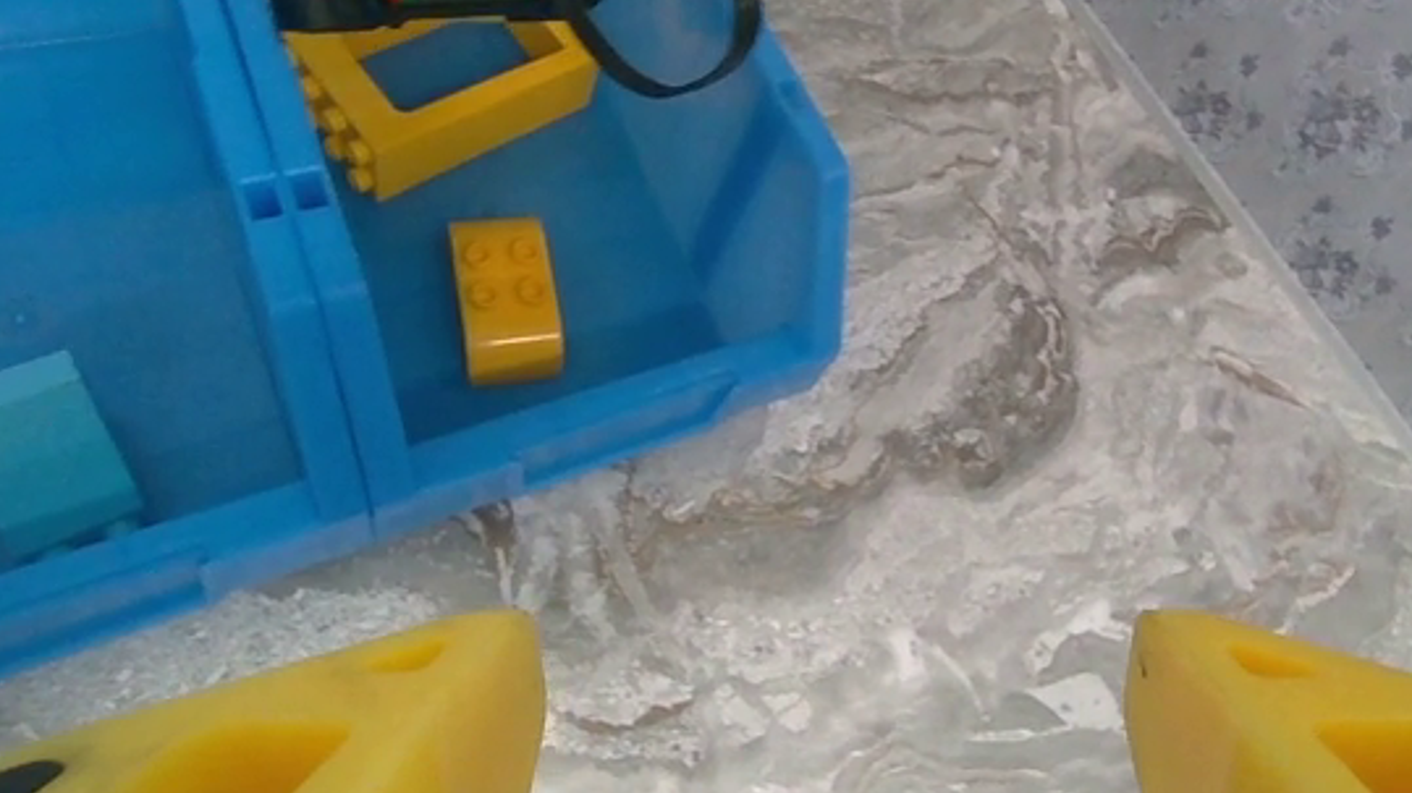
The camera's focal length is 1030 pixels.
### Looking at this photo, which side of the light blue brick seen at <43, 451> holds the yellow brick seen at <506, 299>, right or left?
right

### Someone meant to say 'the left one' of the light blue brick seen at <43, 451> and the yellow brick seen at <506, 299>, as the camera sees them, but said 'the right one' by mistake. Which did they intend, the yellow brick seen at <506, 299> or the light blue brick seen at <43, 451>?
the light blue brick

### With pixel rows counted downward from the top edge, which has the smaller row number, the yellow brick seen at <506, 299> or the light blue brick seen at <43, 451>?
the yellow brick

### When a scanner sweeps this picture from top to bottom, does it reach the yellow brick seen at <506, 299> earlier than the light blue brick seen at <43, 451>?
yes

